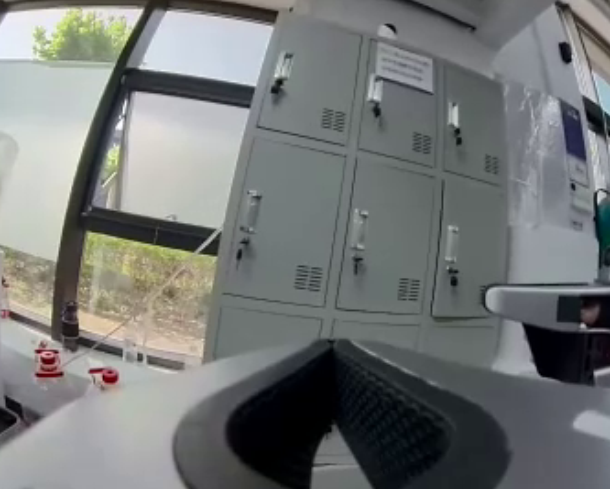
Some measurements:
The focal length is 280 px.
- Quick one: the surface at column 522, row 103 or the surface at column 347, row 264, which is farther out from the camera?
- The surface at column 522, row 103
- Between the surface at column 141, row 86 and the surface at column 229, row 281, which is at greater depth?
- The surface at column 141, row 86
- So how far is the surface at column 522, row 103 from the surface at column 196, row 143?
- About 65.6 inches
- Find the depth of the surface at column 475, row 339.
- About 31.2 inches
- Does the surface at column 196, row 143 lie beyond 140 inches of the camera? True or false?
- False
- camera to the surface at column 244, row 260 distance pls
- About 27.7 inches
